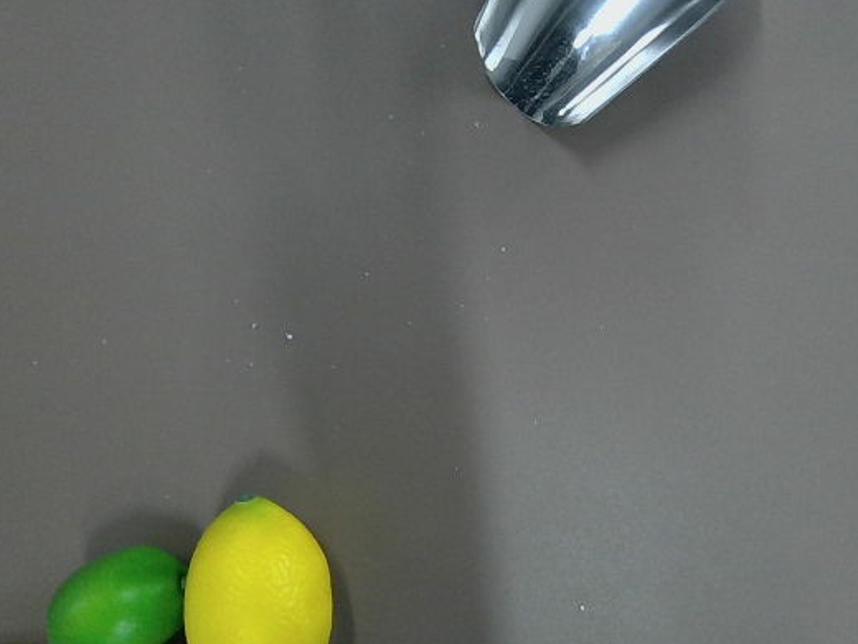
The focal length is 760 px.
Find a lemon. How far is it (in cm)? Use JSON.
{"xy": [259, 575], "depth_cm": 34.1}
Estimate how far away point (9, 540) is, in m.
0.411
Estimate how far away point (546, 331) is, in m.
0.382
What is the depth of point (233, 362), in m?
0.398
